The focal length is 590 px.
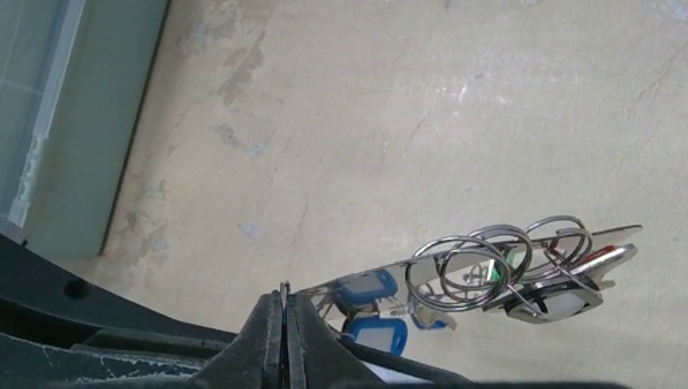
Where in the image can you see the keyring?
(482, 255)

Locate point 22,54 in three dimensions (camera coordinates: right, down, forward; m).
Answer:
(-0.270, -0.117, 0.465)

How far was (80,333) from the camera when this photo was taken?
0.565 feet

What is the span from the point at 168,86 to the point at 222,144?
106 millimetres

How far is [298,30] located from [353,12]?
54 mm

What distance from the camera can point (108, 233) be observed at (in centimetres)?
57.9

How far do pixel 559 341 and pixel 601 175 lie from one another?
3.88 inches

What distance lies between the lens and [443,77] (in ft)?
1.361

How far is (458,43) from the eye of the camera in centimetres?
41.4

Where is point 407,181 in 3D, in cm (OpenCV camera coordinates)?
(4.3, -1.0, 41.6)

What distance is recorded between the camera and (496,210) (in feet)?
1.244

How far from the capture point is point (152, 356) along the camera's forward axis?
0.164 metres

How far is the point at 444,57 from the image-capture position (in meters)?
0.417

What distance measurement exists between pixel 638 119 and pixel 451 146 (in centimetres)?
11.1

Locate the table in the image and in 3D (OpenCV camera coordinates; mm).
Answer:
(589,63), at (147, -79, 366)

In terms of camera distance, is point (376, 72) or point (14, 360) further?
point (376, 72)

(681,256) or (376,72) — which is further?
(376,72)

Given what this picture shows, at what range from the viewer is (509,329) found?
1.185ft

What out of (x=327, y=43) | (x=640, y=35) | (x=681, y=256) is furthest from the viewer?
(x=327, y=43)

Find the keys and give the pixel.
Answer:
(368, 295)
